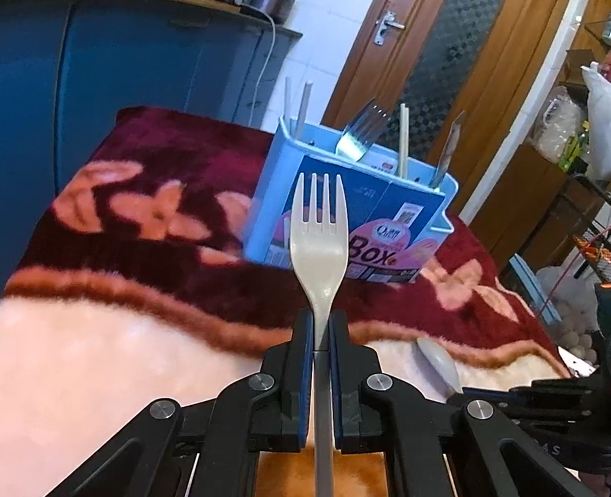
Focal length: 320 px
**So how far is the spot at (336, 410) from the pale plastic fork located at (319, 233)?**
3in.

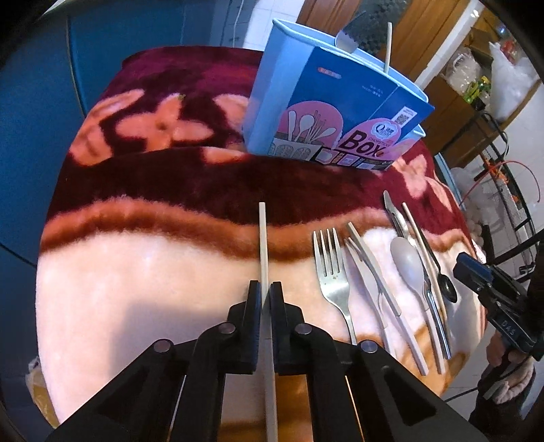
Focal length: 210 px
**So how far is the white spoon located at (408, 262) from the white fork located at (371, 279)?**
2in.

